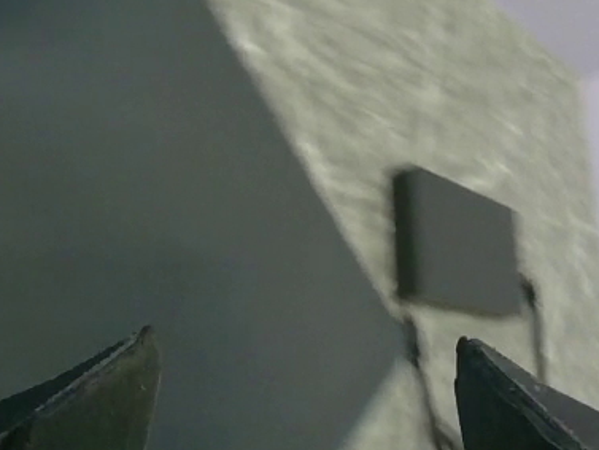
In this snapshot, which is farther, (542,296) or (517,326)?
(542,296)

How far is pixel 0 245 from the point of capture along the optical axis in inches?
8.87

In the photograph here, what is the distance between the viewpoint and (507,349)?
21.55 inches

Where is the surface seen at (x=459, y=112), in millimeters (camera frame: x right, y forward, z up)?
(150, 581, 104)

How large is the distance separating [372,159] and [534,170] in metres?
0.29

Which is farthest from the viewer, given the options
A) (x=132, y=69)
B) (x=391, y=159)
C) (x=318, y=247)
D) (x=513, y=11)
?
(x=513, y=11)

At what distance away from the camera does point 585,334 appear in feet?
2.23

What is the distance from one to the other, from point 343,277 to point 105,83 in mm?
159

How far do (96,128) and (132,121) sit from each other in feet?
0.06

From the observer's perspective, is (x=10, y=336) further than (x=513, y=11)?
No

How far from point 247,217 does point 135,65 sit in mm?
85

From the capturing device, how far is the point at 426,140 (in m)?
0.53

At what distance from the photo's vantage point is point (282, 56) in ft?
1.39

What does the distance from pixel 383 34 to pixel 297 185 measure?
23.4 centimetres

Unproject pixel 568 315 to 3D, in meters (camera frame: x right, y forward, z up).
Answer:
(0.293, 0.656, -0.098)

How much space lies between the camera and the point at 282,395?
29.8 centimetres

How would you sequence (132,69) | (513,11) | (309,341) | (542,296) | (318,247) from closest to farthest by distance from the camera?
(132,69) < (309,341) < (318,247) < (542,296) < (513,11)

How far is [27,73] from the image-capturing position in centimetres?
24.8

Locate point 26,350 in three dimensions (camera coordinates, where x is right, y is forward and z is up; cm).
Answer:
(-9.7, 22.2, -4.5)

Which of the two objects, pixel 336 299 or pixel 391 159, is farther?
pixel 391 159

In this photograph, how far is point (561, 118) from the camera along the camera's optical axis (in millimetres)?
767

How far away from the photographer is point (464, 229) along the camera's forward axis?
0.49 metres

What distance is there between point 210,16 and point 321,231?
124 mm
